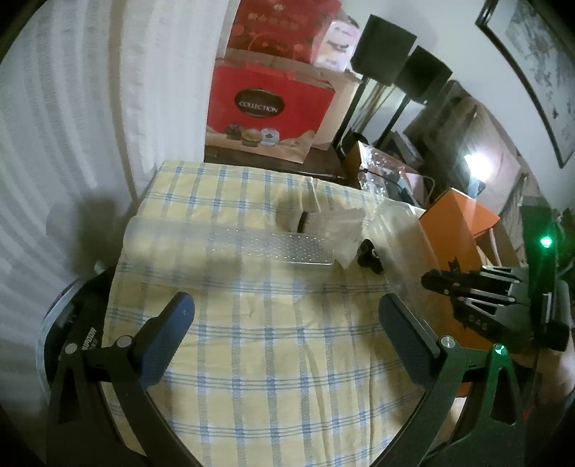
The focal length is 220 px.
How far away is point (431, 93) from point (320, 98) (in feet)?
1.847

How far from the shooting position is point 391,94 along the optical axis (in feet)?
2.596

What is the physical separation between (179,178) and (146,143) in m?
0.064

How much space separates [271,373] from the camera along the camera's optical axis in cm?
16.2

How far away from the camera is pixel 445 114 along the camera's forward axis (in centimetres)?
74.3

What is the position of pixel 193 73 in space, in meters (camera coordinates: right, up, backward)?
(-0.146, 0.253, -0.267)

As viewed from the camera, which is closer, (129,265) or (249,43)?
(129,265)

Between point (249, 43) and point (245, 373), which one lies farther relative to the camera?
point (249, 43)

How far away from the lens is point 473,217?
0.310 meters

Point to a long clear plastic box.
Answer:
[216, 248]

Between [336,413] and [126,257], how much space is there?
250mm

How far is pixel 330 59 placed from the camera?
0.467 metres

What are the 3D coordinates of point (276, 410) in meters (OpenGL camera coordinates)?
(-0.008, -0.149, -0.143)

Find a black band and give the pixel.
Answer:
(302, 222)

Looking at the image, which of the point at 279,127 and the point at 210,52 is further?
the point at 279,127

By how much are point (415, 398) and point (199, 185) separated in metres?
0.362

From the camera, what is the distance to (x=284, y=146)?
56.1cm

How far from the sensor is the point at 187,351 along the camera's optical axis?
0.503 ft

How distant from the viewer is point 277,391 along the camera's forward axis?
0.504ft
